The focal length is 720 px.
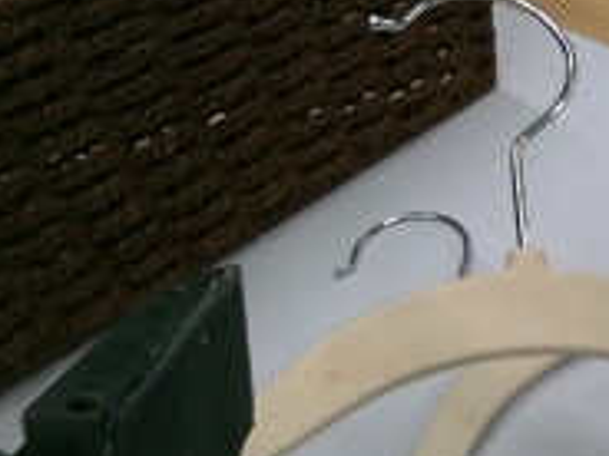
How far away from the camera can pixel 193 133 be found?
0.894 feet

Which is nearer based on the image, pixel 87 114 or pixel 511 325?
pixel 511 325

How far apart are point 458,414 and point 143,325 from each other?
15.4 centimetres

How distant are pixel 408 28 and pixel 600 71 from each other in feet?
0.347

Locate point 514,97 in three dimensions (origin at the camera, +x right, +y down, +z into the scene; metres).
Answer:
(0.100, -0.063, 0.335)

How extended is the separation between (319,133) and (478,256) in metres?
0.084

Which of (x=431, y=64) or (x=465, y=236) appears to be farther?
(x=431, y=64)

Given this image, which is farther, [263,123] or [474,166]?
[474,166]

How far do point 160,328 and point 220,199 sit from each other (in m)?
0.207

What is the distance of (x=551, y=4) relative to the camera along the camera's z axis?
16.64 inches

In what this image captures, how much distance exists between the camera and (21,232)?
0.847 feet

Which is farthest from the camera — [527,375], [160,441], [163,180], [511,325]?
[163,180]

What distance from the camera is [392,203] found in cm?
30.4

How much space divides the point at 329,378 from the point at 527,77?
0.258 metres

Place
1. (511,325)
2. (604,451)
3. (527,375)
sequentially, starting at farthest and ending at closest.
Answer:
(527,375) → (604,451) → (511,325)

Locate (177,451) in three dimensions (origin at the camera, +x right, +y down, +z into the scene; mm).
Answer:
(-13, 24, 79)

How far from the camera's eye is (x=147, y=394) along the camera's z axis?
74mm

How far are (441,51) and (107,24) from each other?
0.467 feet

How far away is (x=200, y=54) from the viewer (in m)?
0.258

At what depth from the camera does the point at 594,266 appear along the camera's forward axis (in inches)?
9.74

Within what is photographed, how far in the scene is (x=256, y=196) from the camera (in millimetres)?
296

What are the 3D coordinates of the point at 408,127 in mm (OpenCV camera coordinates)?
(47, -45, 320)

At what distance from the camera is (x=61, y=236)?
0.265 metres
